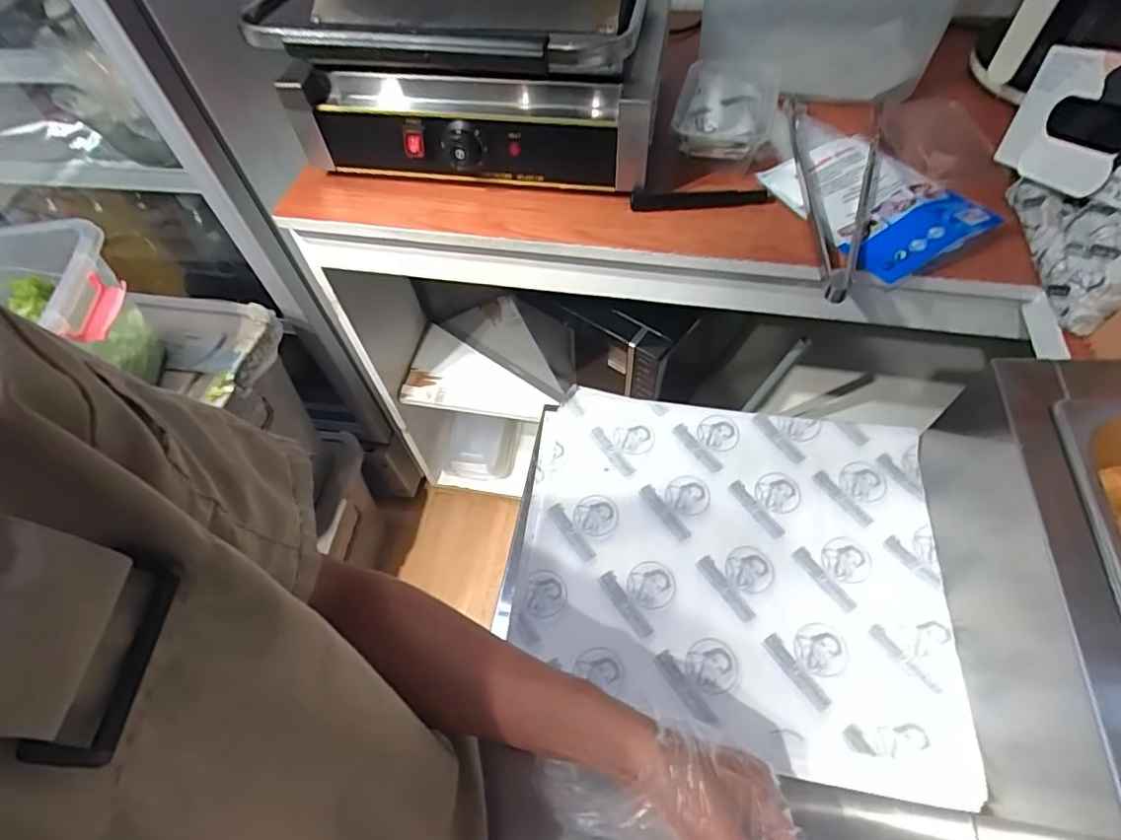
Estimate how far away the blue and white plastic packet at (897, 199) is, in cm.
64.5
